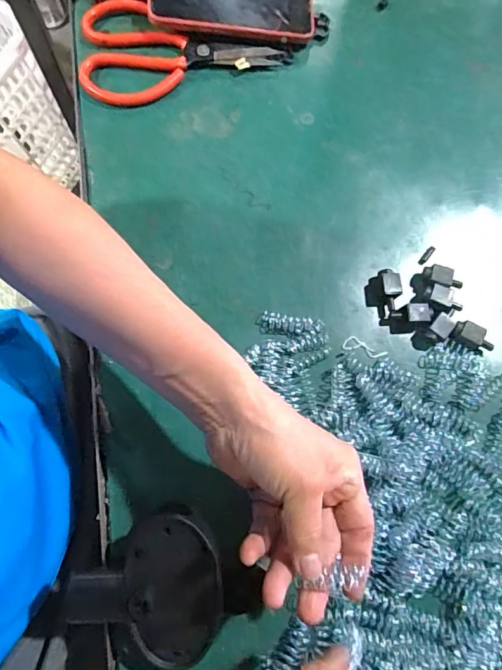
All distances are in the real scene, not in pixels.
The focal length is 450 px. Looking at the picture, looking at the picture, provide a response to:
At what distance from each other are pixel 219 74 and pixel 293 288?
23.0 cm

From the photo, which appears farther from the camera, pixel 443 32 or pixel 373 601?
pixel 443 32

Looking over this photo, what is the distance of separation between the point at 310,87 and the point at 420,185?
0.150 meters

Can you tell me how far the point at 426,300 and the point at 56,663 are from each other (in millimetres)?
440

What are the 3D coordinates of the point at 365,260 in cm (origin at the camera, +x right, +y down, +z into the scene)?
(10.4, -6.7, 41.5)

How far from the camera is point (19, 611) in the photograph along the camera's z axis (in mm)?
354

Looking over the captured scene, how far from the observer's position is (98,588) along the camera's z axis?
12.22 inches

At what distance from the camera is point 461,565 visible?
1.135ft

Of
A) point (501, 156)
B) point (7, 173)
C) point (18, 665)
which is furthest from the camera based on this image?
point (501, 156)

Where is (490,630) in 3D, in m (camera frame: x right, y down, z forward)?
(0.177, 0.219, 0.336)

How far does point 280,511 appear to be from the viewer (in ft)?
0.955

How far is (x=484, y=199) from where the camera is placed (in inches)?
17.09

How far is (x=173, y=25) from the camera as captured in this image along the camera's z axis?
17.18 inches

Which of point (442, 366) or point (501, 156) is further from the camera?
point (501, 156)

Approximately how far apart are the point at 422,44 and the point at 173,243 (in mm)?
334

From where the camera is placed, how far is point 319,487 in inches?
9.90

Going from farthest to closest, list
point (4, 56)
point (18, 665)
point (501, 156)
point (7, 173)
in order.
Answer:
point (4, 56), point (501, 156), point (18, 665), point (7, 173)

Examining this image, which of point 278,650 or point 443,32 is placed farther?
point 443,32

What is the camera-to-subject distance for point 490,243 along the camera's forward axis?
426mm

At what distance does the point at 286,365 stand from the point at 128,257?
0.165 m

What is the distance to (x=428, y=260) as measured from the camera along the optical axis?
1.375 feet

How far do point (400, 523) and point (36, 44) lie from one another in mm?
640

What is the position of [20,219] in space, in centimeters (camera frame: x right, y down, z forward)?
(-13.4, -6.7, 26.4)
